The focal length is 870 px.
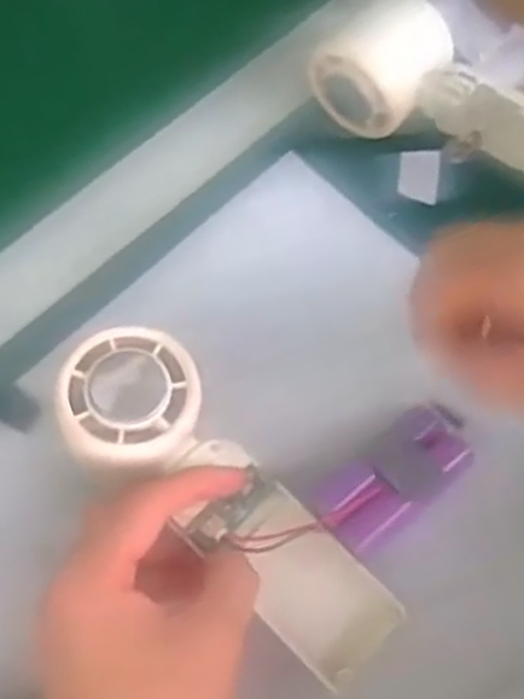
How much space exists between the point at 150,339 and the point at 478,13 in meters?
0.271

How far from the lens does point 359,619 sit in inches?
13.59

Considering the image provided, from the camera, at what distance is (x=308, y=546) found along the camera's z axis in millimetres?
346

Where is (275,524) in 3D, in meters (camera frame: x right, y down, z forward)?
(0.006, 0.070, 0.350)

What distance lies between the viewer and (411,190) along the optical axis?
1.438 ft

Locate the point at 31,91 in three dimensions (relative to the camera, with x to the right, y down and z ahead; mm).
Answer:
(-223, -253, 865)

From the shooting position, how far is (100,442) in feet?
1.091

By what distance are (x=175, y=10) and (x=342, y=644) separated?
709 millimetres

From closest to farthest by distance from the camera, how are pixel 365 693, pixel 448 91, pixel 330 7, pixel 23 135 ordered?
pixel 365 693, pixel 448 91, pixel 330 7, pixel 23 135

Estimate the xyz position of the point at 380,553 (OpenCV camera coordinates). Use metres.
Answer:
(0.049, 0.083, 0.352)

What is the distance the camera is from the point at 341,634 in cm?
34.3

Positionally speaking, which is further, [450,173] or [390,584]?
[450,173]

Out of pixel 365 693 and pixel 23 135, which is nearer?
pixel 365 693

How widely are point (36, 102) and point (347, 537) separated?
65.8 cm

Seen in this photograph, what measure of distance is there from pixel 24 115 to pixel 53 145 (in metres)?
0.040

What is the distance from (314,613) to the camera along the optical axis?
0.344m

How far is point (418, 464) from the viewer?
1.174 feet

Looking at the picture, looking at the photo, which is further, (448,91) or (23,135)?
(23,135)

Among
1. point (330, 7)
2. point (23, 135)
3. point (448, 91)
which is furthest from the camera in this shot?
point (23, 135)

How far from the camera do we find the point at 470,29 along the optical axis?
0.467 m

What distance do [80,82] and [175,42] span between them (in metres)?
0.104

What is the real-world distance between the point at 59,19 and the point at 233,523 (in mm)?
666

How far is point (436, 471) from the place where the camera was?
35.7 centimetres
